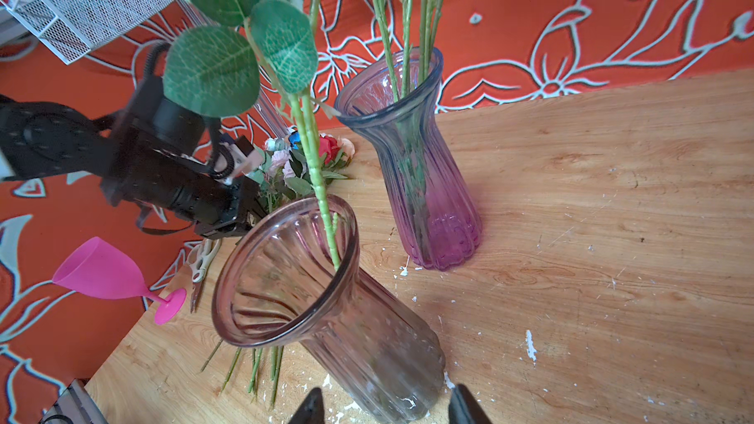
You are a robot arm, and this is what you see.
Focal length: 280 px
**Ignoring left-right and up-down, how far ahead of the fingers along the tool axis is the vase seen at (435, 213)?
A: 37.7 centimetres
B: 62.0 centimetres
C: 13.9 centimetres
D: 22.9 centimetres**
D

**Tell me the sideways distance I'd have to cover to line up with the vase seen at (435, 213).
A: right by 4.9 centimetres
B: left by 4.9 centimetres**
A

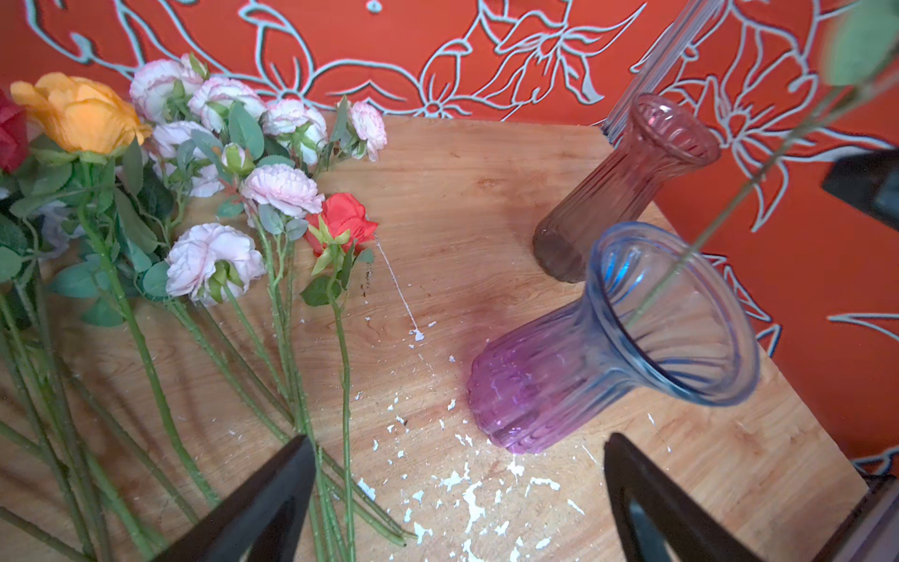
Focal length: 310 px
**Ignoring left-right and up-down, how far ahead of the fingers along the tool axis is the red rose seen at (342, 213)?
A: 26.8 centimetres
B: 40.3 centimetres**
A

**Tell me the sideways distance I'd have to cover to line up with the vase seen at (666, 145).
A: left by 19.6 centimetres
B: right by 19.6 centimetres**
B

